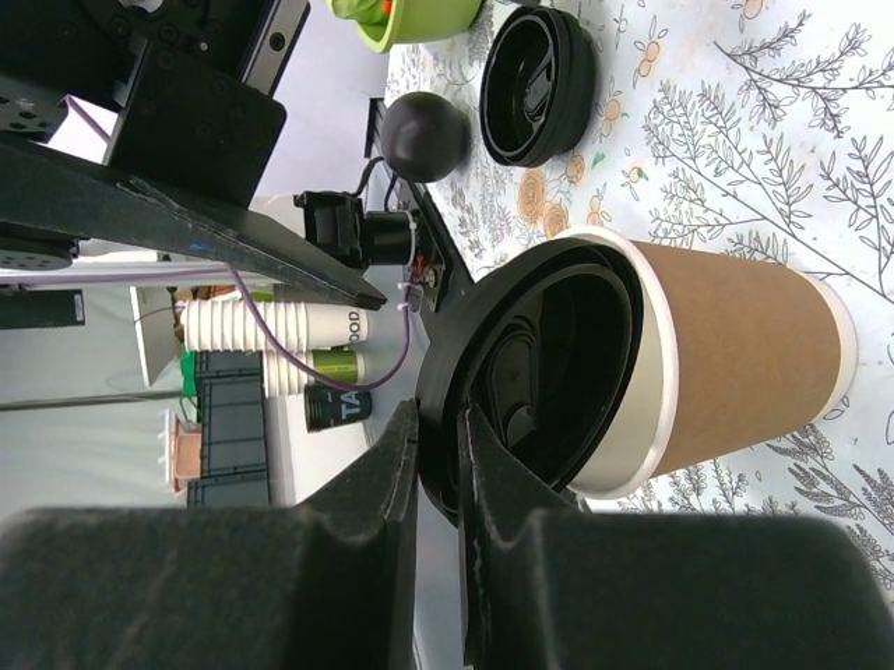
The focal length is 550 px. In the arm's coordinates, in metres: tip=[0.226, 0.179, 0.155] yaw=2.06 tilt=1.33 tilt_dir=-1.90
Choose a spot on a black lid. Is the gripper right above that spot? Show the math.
Black lid: pixel (538, 370)
Going straight down, the gripper lands at: (817, 382)
Offset right in the image ≈ -0.017 m
Offset up in the image ≈ 0.007 m
Image right, in the arm's axes = (cos(yaw), sin(yaw)) = (cos(2.06), sin(2.06)) = (-0.470, 0.883)
Image up, in the arm's axes = (-sin(yaw), cos(yaw)) = (-0.883, -0.470)
Move = offset right * image right + offset up * image up = -0.017 * (-0.470, 0.883) + 0.007 * (-0.883, -0.470) = (0.002, -0.018) m
New position = tip + move = (0.226, 0.179) + (0.002, -0.018) = (0.228, 0.161) m
Length of the move = sqrt(0.002^2 + (-0.018)^2) = 0.018 m
Lined up (within 0.02 m)? 0.018 < 0.02, so yes
